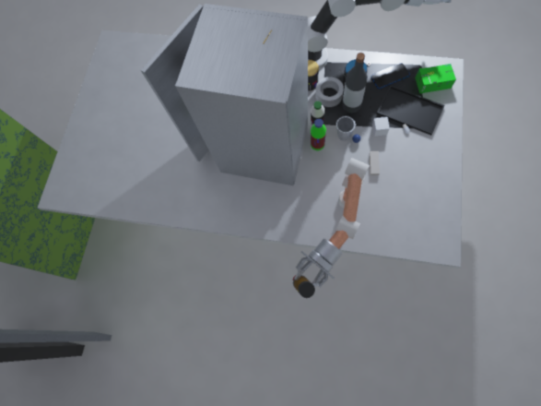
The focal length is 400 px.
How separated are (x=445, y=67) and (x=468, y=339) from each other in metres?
1.421

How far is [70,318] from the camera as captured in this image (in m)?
2.356

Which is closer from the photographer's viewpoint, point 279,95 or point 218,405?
point 279,95

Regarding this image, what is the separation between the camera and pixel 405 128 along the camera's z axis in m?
1.556

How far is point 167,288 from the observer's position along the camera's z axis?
7.750 feet

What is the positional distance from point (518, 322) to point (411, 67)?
1.485 m

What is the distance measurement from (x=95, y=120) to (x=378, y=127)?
1.166 metres

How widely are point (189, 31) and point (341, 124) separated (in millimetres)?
682

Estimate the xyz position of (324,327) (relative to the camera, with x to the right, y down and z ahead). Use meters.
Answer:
(0.299, 0.680, 2.218)

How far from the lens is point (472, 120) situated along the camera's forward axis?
2528 millimetres

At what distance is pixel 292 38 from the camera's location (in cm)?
105.3

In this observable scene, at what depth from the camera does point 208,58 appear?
3.462 feet

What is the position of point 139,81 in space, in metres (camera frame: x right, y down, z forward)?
(-0.568, -0.526, 1.751)

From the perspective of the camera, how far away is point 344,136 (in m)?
1.530

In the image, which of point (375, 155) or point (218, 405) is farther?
point (218, 405)

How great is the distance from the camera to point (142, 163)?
162.3 centimetres

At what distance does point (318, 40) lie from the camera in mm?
1529

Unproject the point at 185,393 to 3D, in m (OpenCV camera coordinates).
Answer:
(-0.452, 1.015, 2.176)

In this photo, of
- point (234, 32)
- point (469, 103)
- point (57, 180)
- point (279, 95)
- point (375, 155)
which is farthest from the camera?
point (469, 103)

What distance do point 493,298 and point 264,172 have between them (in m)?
1.564

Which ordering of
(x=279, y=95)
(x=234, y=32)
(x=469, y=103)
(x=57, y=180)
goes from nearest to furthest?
(x=279, y=95) → (x=234, y=32) → (x=57, y=180) → (x=469, y=103)

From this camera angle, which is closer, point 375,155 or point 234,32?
point 234,32

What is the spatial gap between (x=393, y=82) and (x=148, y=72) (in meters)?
1.012
